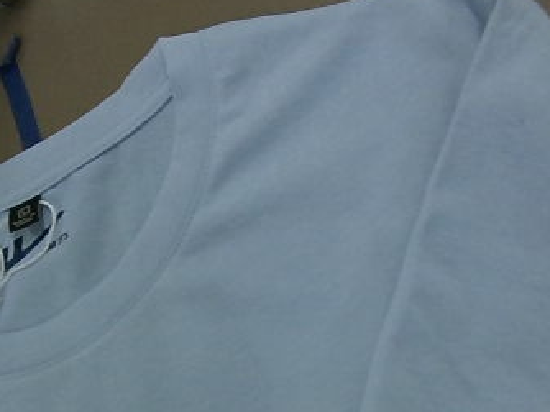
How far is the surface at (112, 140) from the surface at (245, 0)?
It's about 81 mm.
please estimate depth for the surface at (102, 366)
Somewhere near 281 mm.
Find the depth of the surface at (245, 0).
It's 326 mm away.
